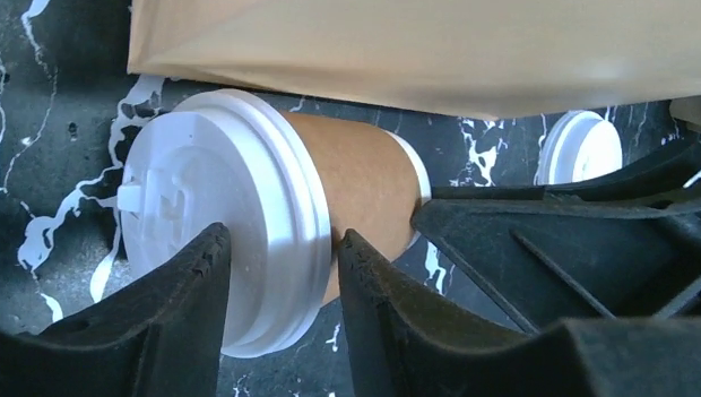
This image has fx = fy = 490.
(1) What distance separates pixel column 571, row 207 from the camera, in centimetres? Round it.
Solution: 18
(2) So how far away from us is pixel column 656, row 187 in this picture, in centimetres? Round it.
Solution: 21
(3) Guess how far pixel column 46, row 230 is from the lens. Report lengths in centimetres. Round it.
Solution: 17
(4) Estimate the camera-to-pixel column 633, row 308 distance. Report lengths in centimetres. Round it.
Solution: 18
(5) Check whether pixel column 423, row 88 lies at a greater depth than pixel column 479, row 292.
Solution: No.
